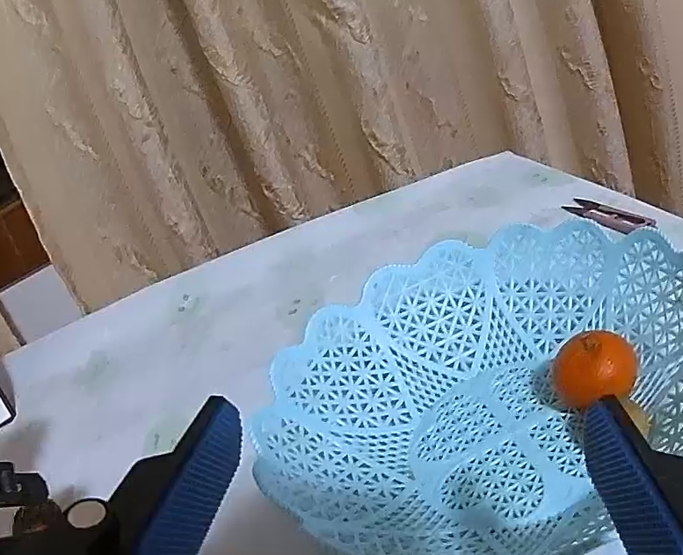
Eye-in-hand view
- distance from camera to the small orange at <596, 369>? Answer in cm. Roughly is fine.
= 21
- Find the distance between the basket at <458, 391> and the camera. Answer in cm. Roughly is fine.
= 28
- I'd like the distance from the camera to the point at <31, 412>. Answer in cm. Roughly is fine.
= 46
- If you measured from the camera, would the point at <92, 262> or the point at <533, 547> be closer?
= point at <533, 547>
